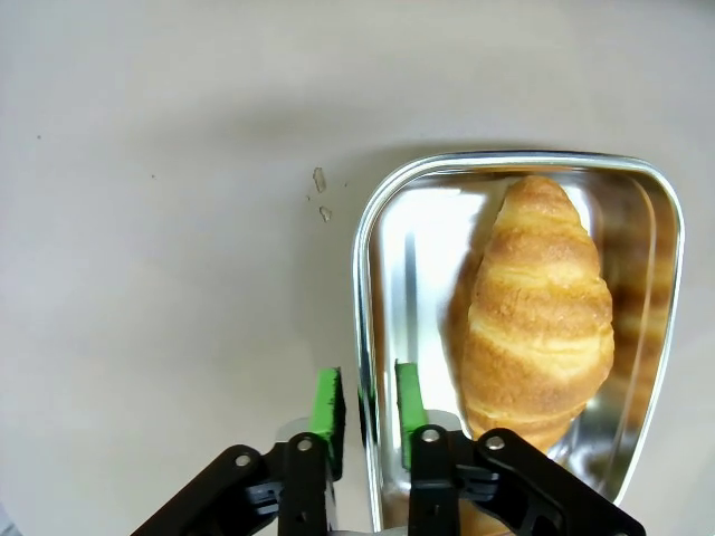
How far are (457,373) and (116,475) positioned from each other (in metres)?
0.210

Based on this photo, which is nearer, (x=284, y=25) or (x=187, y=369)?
(x=284, y=25)

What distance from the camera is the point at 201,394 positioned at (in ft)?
0.603

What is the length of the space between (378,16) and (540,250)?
0.378 ft

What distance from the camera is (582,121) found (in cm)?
16.0

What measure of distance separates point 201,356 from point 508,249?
0.143 m

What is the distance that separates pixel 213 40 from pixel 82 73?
6.8cm

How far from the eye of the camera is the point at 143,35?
140 mm

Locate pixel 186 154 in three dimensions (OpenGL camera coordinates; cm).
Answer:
(-7.3, 5.0, -15.5)

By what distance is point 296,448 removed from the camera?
0.097 meters

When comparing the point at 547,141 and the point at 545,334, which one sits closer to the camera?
the point at 545,334

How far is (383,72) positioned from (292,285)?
0.098m

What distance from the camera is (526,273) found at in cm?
14.2

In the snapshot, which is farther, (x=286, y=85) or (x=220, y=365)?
(x=220, y=365)

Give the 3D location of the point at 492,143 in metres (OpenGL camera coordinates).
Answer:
(0.057, 0.056, -0.161)

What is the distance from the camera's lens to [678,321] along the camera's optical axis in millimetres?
191

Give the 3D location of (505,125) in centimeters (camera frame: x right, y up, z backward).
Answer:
(6.4, 6.4, -16.0)

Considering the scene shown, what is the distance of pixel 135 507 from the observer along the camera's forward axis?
0.204 m

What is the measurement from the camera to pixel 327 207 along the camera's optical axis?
0.540 feet

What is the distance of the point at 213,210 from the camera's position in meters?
0.162

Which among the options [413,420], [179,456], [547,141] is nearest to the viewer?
[413,420]

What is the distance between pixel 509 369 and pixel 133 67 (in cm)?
20.3

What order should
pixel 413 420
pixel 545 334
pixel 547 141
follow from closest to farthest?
1. pixel 413 420
2. pixel 545 334
3. pixel 547 141
